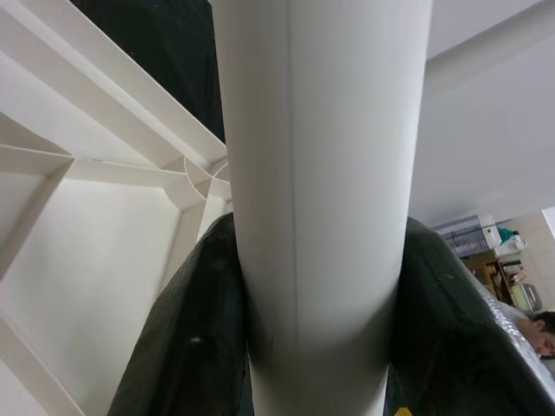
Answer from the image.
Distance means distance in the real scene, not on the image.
measured distance pixel [393, 45] to pixel [376, 331]: 5cm
sensor-to-pixel [393, 45] distance: 5cm
pixel [225, 82] depth: 6cm
pixel [262, 252] z-depth: 6cm
